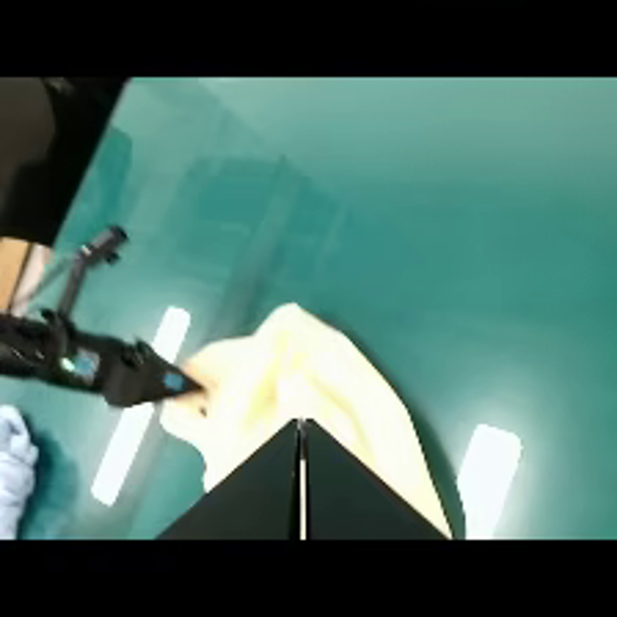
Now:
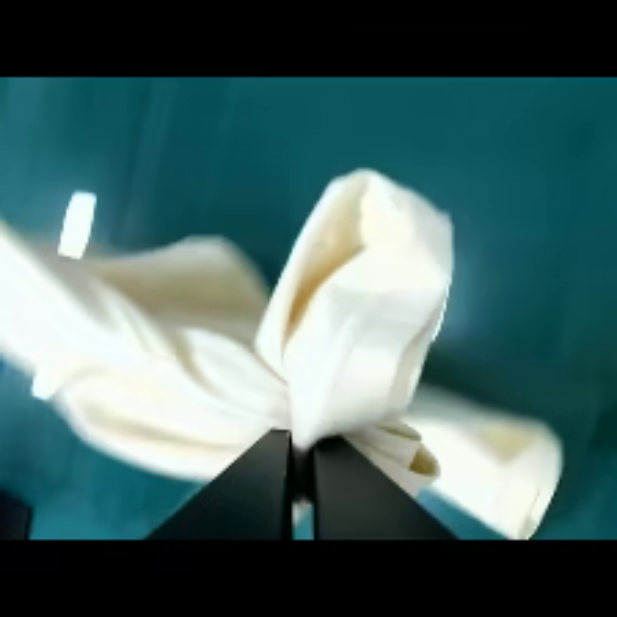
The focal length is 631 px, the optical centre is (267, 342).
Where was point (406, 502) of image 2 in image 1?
on the gripper
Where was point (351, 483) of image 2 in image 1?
on the gripper
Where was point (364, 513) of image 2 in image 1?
on the gripper
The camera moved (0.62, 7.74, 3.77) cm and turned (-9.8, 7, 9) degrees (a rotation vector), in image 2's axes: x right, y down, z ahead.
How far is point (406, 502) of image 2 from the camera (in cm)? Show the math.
Match in image 1: it moves with the camera, so can't triangulate
Depth by eye ≈ 11.9 cm
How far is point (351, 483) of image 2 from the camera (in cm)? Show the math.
Match in image 1: it moves with the camera, so can't triangulate
Depth by eye ≈ 12.9 cm
